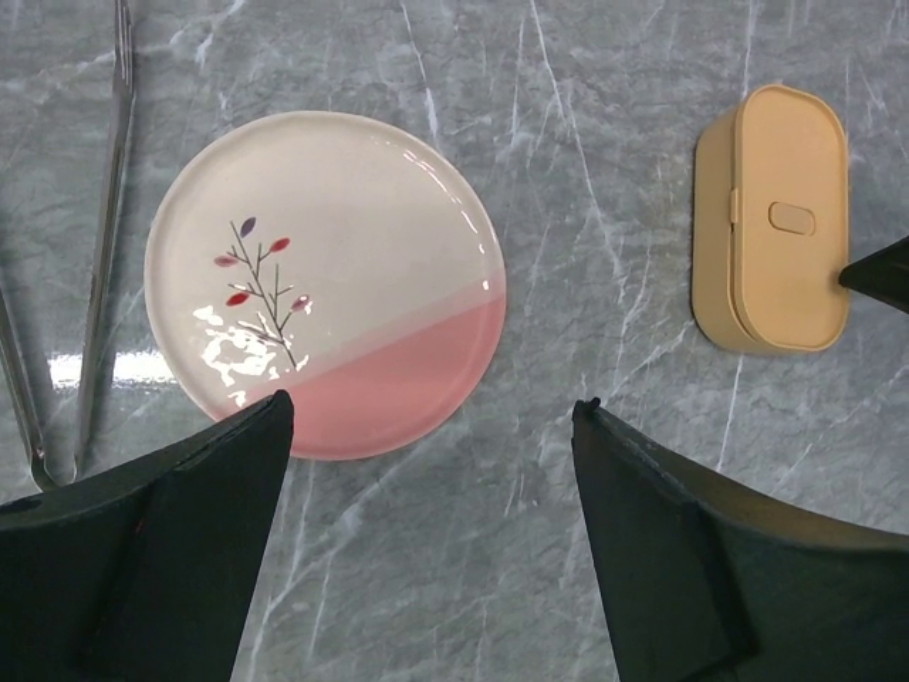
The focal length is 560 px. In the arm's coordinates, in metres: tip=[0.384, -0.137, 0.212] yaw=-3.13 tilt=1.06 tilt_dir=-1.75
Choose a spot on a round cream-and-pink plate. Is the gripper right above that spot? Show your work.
Round cream-and-pink plate: pixel (327, 269)
Going straight down, the gripper lands at: (341, 418)
Offset right in the image: about -0.012 m
Offset up in the image: about 0.088 m
Image right, in the arm's axes = (cos(yaw), sin(yaw)) = (cos(-3.13), sin(-3.13)) = (-1.000, -0.012)
Image up, in the arm's axes = (-sin(yaw), cos(yaw)) = (0.012, -1.000)
Move = offset right * image right + offset up * image up = -0.012 * (-1.000, -0.012) + 0.088 * (0.012, -1.000) = (0.013, -0.088) m
Goal = tip + move = (0.384, -0.137) + (0.013, -0.088) = (0.397, -0.225) m
Length of the move = sqrt(0.013^2 + (-0.088)^2) = 0.089 m
Lined up (within 0.02 m)? 0.089 >= 0.02, so no
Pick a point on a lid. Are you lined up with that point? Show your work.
Lid: pixel (790, 195)
Going straight down, the gripper lands at: (341, 418)
Offset right in the image: about 0.302 m
Offset up in the image: about 0.162 m
Image right, in the arm's axes = (cos(yaw), sin(yaw)) = (cos(-3.13), sin(-3.13)) = (-1.000, -0.012)
Image up, in the arm's axes = (-sin(yaw), cos(yaw)) = (0.012, -1.000)
Move = offset right * image right + offset up * image up = 0.302 * (-1.000, -0.012) + 0.162 * (0.012, -1.000) = (-0.300, -0.166) m
Goal = tip + move = (0.384, -0.137) + (-0.300, -0.166) = (0.084, -0.303) m
Length of the move = sqrt((-0.300)^2 + (-0.166)^2) = 0.343 m
Lined up (within 0.02 m)? 0.343 >= 0.02, so no
